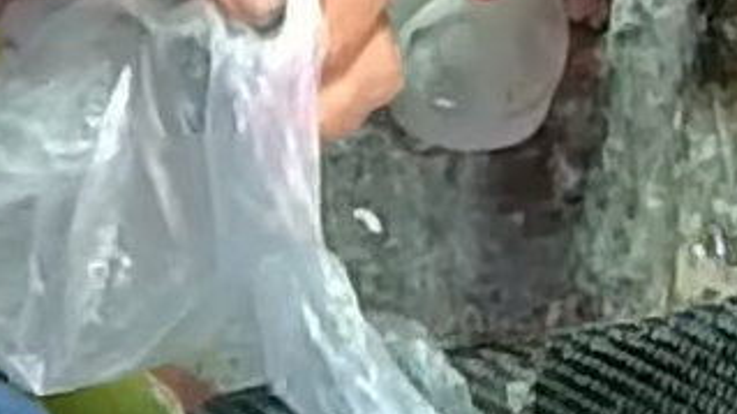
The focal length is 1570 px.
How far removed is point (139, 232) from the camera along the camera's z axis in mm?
369

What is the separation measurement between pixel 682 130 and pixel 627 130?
2.7 centimetres

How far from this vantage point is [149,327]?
0.37m

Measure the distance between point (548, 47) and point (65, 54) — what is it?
1018mm

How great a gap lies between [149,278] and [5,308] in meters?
0.04

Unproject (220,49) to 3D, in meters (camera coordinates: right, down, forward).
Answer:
(-0.031, -0.033, 0.327)

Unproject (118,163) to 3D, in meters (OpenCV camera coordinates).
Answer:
(-0.058, -0.010, 0.369)

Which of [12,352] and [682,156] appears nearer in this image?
[12,352]

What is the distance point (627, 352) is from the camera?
1.236ft

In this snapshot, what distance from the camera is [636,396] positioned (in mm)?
376

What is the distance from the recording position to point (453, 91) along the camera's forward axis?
4.567ft

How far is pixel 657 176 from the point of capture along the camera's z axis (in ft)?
2.31

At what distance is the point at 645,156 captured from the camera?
70.9 centimetres

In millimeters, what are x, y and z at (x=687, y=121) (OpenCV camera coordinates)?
(145, -39, 708)

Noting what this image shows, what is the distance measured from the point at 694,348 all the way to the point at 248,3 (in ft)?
0.44

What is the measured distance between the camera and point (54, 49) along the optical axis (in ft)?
1.25

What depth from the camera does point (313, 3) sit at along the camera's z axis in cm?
33.3

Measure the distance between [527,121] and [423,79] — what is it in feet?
0.34

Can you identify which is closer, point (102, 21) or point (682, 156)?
point (102, 21)
